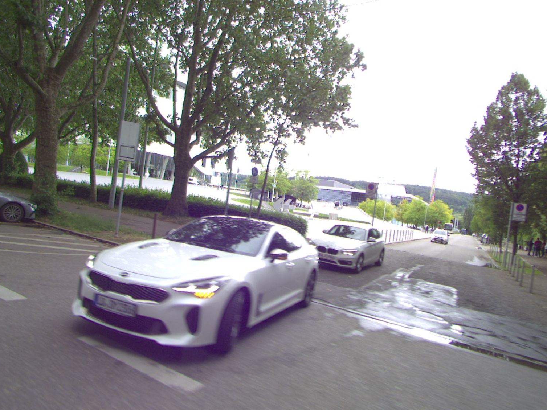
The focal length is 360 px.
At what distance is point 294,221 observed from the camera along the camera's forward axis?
749 inches

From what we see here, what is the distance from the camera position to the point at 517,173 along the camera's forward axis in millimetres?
21065

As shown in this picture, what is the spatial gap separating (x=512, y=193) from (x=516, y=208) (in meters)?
2.23

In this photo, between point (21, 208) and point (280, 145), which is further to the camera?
point (280, 145)

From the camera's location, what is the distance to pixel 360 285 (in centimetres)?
921

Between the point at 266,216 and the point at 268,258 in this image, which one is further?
the point at 266,216

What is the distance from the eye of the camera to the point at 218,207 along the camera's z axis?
2017 cm

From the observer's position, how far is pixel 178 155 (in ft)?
66.8

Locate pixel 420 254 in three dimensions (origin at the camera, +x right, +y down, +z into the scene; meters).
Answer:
(8.54, 2.75, 20.58)

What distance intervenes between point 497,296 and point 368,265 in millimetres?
4028

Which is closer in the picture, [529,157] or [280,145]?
[280,145]

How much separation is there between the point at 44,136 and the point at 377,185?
17068mm

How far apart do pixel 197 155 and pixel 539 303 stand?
17185 mm

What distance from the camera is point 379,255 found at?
42.4 feet

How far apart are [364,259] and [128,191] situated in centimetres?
1883

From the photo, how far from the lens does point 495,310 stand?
327 inches

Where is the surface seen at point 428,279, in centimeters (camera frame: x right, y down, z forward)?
(513, 238, 1165)

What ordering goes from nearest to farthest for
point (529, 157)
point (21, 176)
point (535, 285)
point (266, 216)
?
point (535, 285) → point (266, 216) → point (529, 157) → point (21, 176)

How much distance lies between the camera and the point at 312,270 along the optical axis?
6400 millimetres

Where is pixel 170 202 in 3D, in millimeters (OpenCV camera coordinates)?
(-5828, -148, 20333)

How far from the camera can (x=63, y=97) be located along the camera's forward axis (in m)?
36.1

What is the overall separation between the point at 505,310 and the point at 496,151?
1620 centimetres

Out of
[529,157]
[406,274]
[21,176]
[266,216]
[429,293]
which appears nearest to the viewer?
[429,293]
